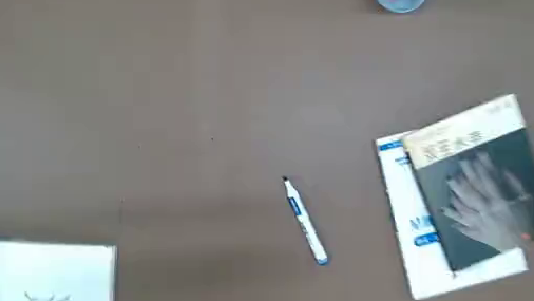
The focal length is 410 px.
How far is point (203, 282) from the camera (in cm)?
58.3
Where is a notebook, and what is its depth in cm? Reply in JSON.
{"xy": [476, 170], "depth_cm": 56.9}
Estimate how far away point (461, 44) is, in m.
0.588
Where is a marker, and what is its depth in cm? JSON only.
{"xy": [293, 196], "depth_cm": 58.1}
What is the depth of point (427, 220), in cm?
58.4
